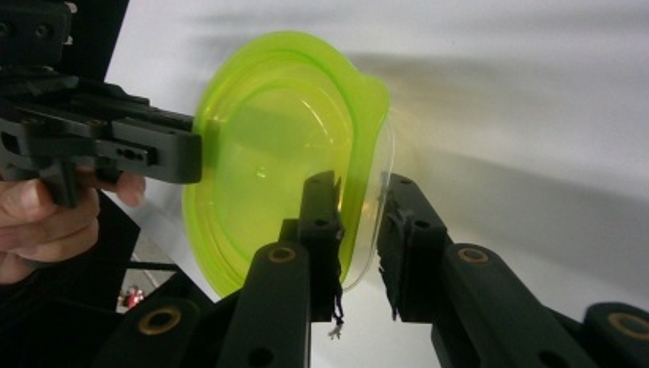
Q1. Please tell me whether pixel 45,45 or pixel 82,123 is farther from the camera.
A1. pixel 45,45

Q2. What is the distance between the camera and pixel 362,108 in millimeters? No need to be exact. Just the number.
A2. 95

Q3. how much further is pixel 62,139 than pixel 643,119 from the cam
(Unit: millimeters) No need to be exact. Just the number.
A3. 35

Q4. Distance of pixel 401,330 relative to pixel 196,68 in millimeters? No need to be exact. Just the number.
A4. 275

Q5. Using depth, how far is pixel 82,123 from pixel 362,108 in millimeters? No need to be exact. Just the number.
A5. 126

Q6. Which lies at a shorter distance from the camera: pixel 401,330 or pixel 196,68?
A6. pixel 401,330

